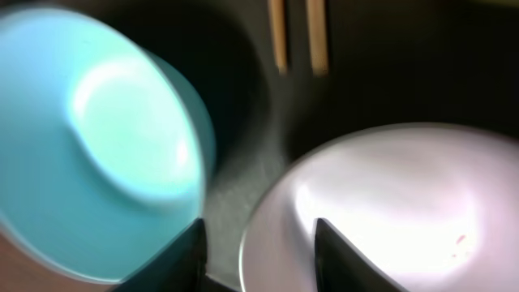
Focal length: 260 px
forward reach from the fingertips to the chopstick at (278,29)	5.6 cm.
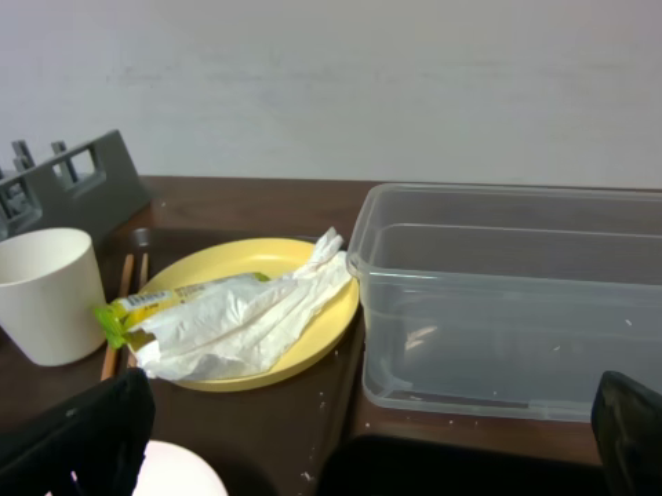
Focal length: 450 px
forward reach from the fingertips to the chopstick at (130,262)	32.4 cm.
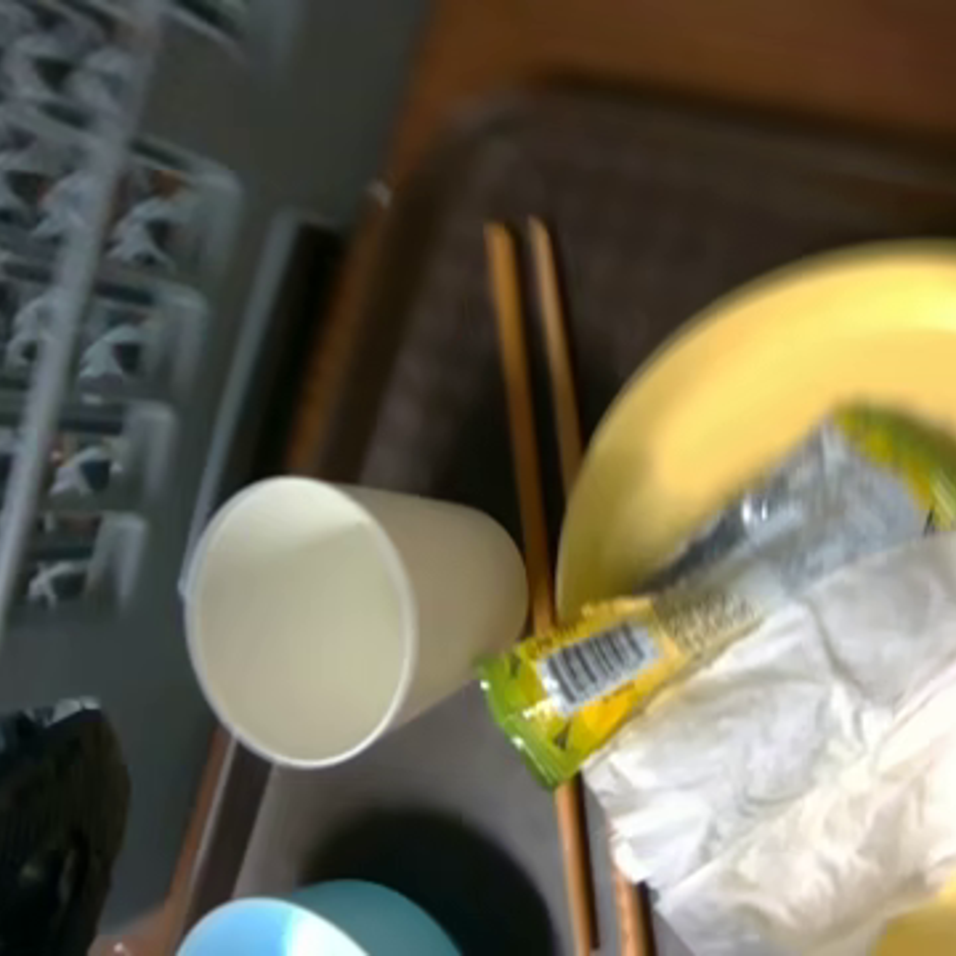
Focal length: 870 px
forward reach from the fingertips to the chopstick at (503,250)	22.2 cm.
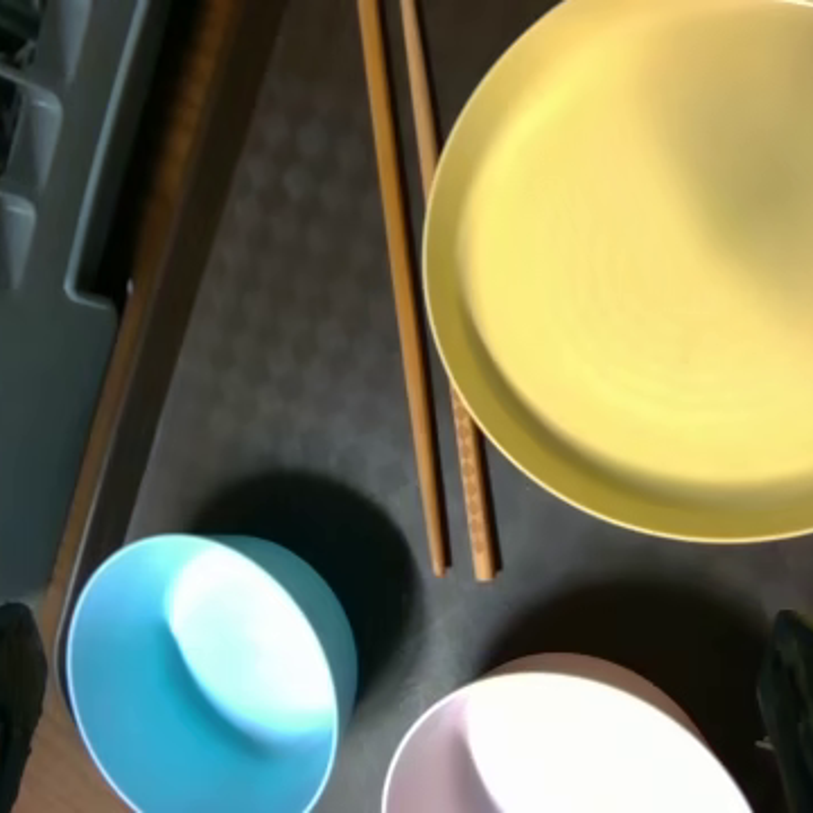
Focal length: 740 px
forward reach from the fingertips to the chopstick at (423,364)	18.6 cm.
